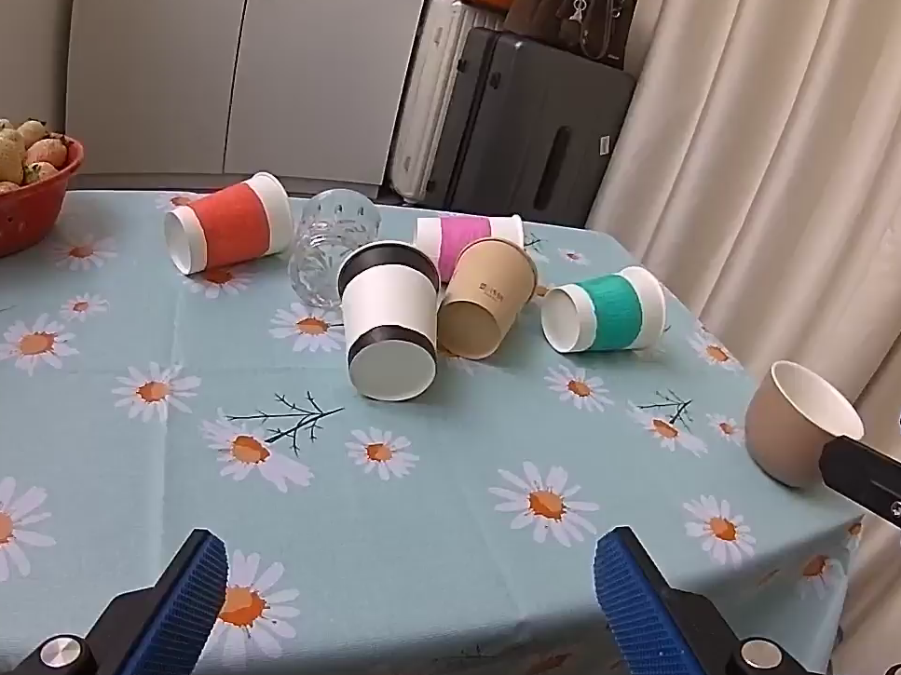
Q1. Viewing this photo the right way up, on which side of the beige cup at (802, 432) does the pink-sleeved cup at (467, 237) appear: right or left?
A1. left

Q2. If you scanned the image starting at its left edge, which would you reach last, the beige cup at (802, 432) or the green-sleeved cup at (603, 311)?
A2. the beige cup

Q3. If this photo were flipped upside down, would the green-sleeved cup at (603, 311) appear below the beige cup at (802, 432)?
A3. yes

Q4. If you stood in front of the camera, facing it, which way, left or right, would you turn your head to look straight at the red-sleeved cup at (227, 222)?
A4. right

Q5. If the green-sleeved cup at (603, 311) were moved to the other side of the red-sleeved cup at (227, 222), which way would it travel in the picture, left or right?
A5. left

